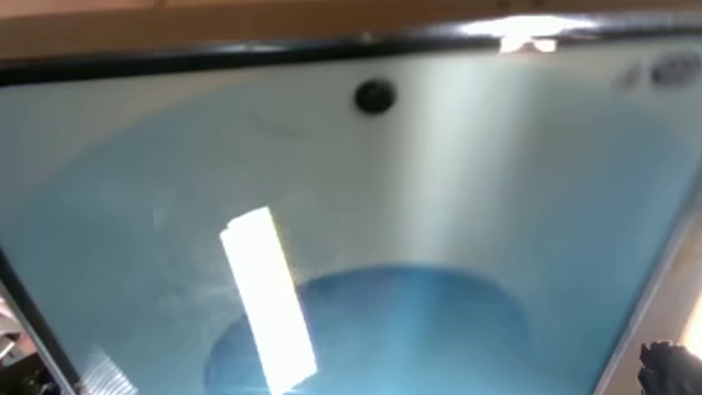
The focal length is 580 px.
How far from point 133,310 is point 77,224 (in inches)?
0.62

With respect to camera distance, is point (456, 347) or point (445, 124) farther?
point (456, 347)

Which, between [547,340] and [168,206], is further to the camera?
[547,340]

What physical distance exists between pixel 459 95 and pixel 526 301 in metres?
0.037

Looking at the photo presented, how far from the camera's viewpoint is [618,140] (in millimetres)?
65

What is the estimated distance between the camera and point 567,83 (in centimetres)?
6.0

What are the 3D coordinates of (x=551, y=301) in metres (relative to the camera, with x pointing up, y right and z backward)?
(-0.015, 0.029, -0.083)

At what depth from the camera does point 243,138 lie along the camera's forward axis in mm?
62

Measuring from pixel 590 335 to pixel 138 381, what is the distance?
6.8cm

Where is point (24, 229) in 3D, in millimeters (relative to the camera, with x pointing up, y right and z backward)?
(-3, -36, -66)

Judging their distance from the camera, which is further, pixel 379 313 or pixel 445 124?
pixel 379 313

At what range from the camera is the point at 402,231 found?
7.3 centimetres

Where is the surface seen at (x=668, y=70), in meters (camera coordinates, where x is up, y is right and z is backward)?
(0.014, 0.034, -0.059)

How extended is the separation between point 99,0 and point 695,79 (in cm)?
75.1

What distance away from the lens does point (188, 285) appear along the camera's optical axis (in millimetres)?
76

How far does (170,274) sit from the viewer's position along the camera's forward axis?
75mm

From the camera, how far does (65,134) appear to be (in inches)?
2.34

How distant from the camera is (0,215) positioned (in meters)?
0.065

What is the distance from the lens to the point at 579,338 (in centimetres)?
8.9

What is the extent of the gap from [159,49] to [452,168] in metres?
0.034
